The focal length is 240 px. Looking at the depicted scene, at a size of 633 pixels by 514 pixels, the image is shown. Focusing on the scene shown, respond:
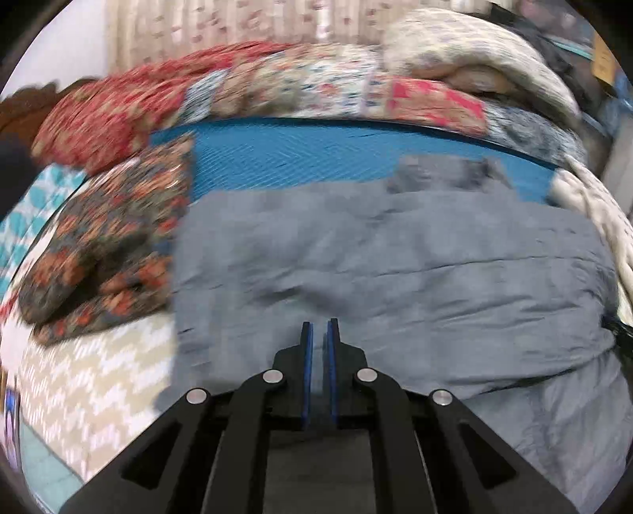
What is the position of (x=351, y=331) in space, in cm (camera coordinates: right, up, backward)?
(1.8, -3.9, -12.2)

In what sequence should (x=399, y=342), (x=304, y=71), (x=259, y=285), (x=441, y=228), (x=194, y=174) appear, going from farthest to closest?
(x=304, y=71) → (x=194, y=174) → (x=441, y=228) → (x=259, y=285) → (x=399, y=342)

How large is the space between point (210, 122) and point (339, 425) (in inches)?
22.18

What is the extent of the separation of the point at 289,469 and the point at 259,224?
0.15 metres

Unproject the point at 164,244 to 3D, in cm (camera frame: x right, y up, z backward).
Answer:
(-11.8, 1.1, -16.2)

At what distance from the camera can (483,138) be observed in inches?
15.69

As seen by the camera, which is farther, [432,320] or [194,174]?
[194,174]

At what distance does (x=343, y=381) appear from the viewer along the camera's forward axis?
7.4 cm

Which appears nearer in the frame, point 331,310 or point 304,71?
point 331,310

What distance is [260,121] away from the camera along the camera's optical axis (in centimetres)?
45.7

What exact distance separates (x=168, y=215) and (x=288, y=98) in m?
0.36

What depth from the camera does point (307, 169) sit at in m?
0.32

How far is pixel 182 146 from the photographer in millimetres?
302

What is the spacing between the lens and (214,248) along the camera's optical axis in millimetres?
159

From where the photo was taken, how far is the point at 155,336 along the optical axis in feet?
0.51

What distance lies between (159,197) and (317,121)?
350 mm

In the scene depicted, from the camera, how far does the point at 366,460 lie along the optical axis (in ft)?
0.29

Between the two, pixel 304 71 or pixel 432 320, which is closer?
pixel 432 320

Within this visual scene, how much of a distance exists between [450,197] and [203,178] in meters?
0.32

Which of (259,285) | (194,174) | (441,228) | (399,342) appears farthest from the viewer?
(194,174)

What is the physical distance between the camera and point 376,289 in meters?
0.14

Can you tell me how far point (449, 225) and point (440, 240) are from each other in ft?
0.07

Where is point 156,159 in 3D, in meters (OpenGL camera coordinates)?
(-0.223, 0.140, -0.268)
